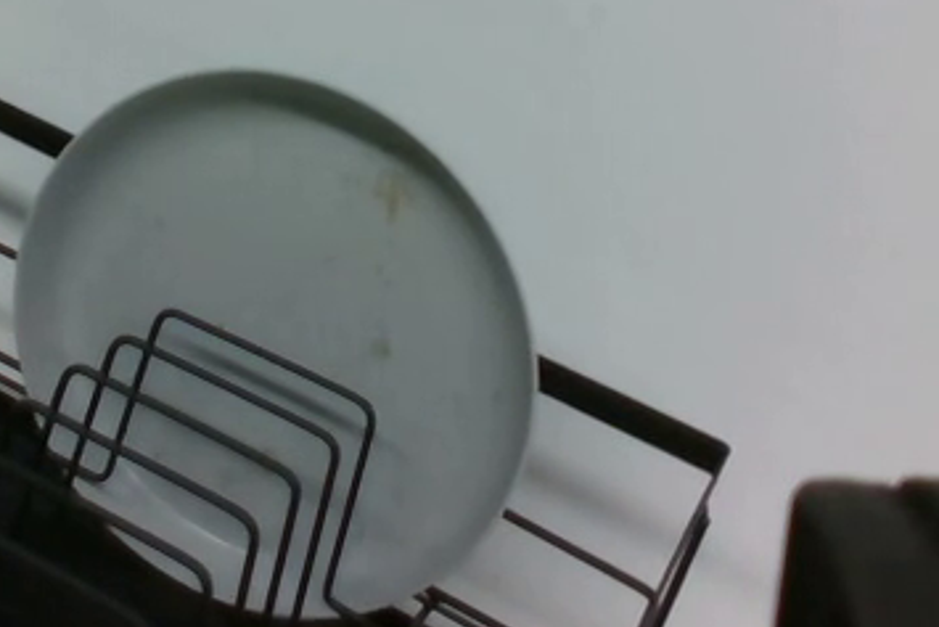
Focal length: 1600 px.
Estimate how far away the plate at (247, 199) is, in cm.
54.3
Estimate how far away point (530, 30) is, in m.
0.58
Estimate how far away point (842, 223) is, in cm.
55.8
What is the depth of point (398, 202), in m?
0.53
